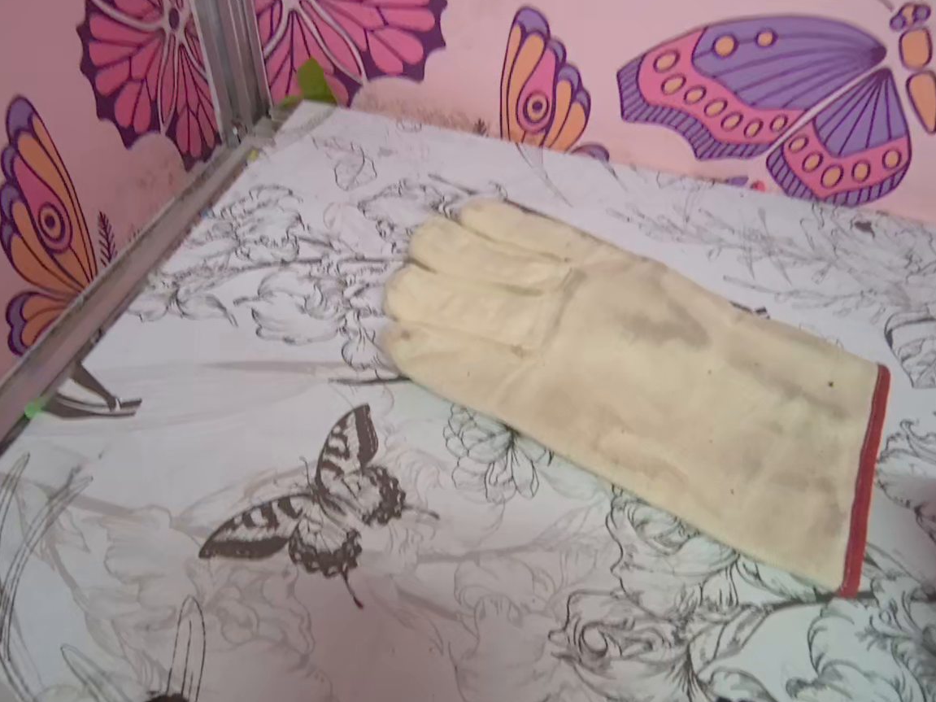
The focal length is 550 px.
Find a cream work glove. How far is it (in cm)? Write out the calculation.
Pixel: (726, 415)
Opposite edges: (402, 268), (870, 486)
Span in pixels = sqrt((870 - 402)^2 + (486 - 268)^2) = 516 px
Actual span ≈ 23.9 cm
Depth = focal length * actual span / span in pixels = 550 * 23.9 / 516 = 25.5 cm
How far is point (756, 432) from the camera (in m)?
0.249
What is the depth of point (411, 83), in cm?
42.6
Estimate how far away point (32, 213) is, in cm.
30.7
